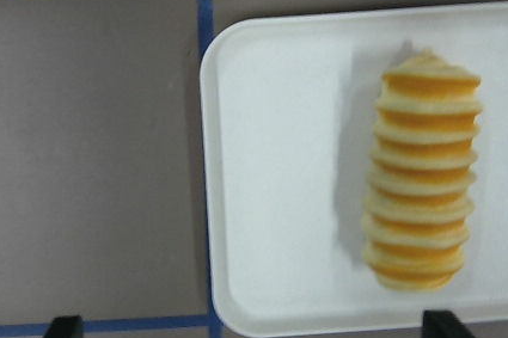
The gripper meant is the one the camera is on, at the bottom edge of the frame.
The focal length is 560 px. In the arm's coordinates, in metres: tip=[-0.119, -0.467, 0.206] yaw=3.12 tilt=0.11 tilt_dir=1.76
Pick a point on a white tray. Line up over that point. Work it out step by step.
White tray: pixel (289, 84)
Where the gripper would land: (219, 145)
Offset right in the image ~ 0.046 m
Offset up in the image ~ 0.039 m
Image right, in the arm's axes = (cos(yaw), sin(yaw)) = (cos(3.12), sin(3.12)) = (-1.000, 0.022)
Image up, in the arm's axes = (-sin(yaw), cos(yaw)) = (-0.022, -1.000)
Move = offset right * image right + offset up * image up = 0.046 * (-1.000, 0.022) + 0.039 * (-0.022, -1.000) = (-0.047, -0.038) m
Goal = tip + move = (-0.119, -0.467) + (-0.047, -0.038) = (-0.166, -0.505) m
Distance to move = sqrt((-0.047)**2 + (-0.038)**2) = 0.060 m
Lined up before the move (within 0.02 m)? 0.060 >= 0.02, so no
